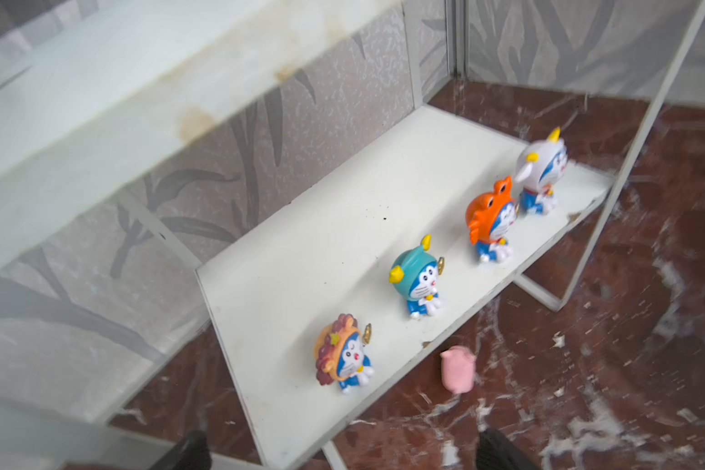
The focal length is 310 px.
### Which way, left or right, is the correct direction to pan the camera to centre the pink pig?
Right.

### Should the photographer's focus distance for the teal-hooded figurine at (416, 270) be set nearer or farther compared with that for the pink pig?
Nearer.

